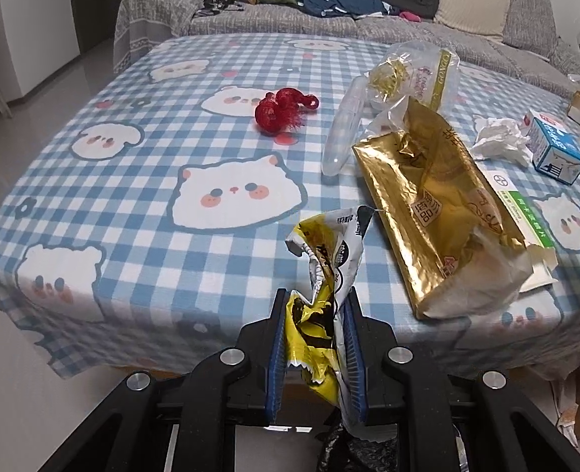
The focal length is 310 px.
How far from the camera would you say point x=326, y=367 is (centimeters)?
About 9.1 cm.

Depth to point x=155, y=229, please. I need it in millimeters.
Around 212 mm.

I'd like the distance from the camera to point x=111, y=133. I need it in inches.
11.7 in or so.

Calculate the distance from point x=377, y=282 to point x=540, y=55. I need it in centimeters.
Approximately 199.2 cm.

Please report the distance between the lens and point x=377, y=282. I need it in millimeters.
188 mm from the camera.

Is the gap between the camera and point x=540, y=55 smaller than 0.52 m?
Nope.

